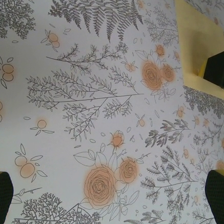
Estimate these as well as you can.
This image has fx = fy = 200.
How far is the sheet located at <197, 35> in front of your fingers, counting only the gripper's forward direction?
37.0 centimetres.
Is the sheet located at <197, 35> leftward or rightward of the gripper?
Right.
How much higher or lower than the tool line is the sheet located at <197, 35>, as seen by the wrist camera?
Up 2.6 centimetres.
